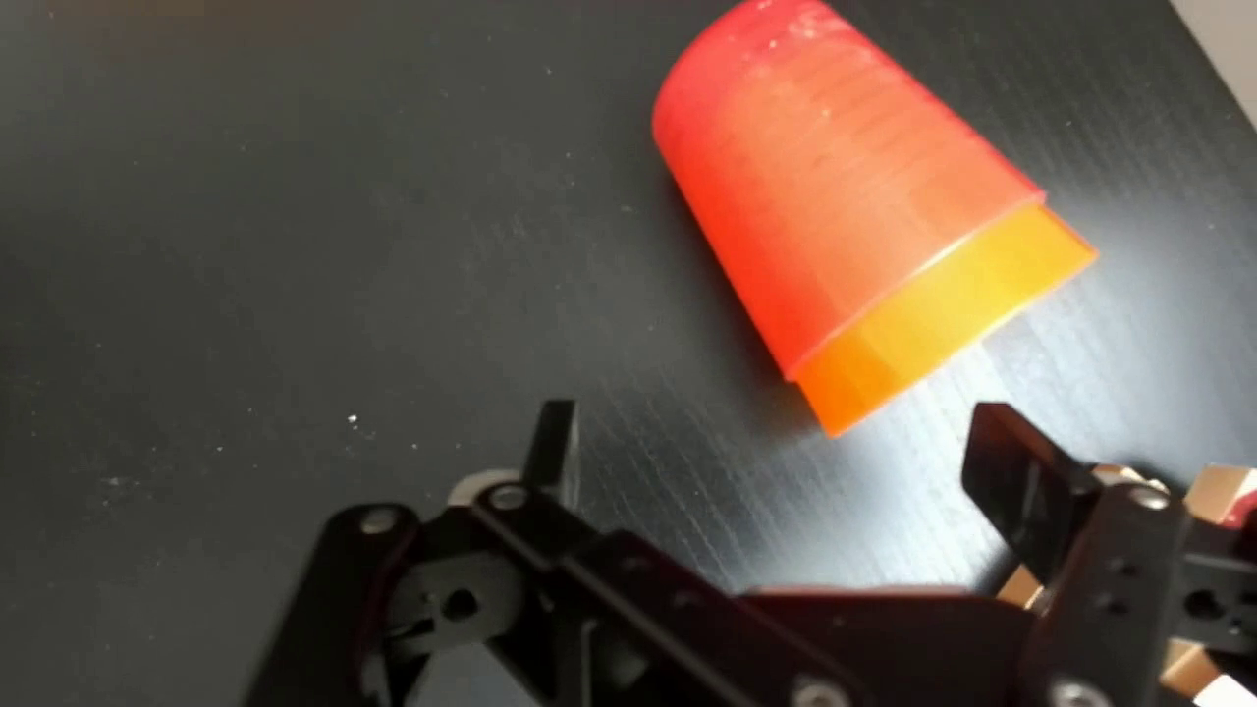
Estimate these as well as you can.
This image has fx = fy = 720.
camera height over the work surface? 9.0 in
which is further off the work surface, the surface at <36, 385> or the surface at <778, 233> The surface at <778, 233>
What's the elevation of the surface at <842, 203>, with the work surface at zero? 2.5 in
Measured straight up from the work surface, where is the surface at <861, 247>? 2.6 in
